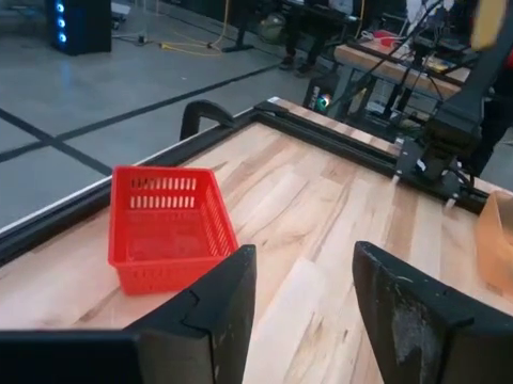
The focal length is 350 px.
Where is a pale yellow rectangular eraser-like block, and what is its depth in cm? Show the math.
Position in the image: (486, 15)
Opposite edges: (474, 21), (500, 27)
Apparent span = sqrt((500 - 474)**2 + (27 - 21)**2) = 27 px
Actual span ~ 1.5 cm
Distance from the camera = focal length * actual span / apparent span = 350 * 1.5 / 27 = 19.4 cm
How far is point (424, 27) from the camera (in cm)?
176.5
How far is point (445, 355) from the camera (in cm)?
5.9
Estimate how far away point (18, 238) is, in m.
0.328
